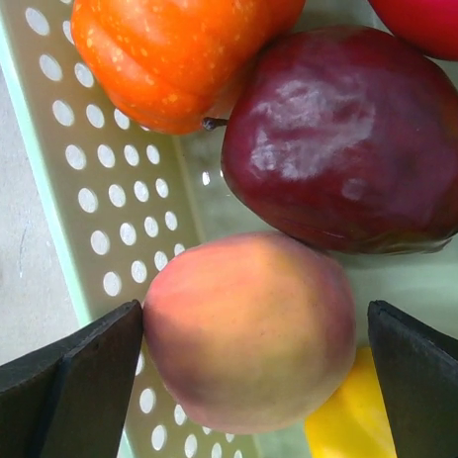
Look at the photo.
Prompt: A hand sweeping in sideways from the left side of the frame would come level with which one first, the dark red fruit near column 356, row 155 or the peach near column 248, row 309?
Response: The peach

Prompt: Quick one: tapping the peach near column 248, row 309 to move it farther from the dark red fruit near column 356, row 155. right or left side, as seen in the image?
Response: Right

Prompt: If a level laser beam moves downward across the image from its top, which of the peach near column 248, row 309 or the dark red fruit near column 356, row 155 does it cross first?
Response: The dark red fruit

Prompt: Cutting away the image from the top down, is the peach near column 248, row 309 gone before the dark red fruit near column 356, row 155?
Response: No

